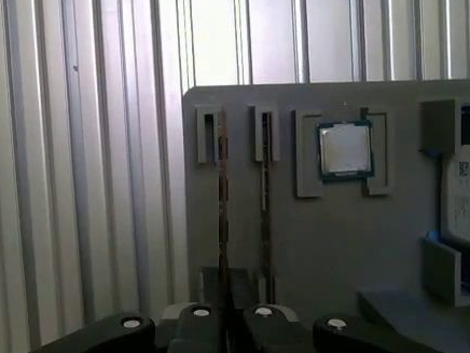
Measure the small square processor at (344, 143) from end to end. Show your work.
True size ≈ 3.6 cm
Endpoints: (343, 122), (347, 178)
Apparent size = √((347 - 343)² + (178 - 122)²) = 56 px
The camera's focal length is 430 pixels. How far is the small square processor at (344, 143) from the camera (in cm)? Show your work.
Depth = focal length × true size / apparent size = 430 × 3.6 / 56 = 27.6 cm
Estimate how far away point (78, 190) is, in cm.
29.5
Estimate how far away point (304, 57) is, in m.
0.289
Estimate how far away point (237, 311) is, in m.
0.122
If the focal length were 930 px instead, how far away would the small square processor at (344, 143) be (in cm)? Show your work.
Depth = focal length × true size / apparent size = 930 × 3.6 / 56 = 59.8 cm
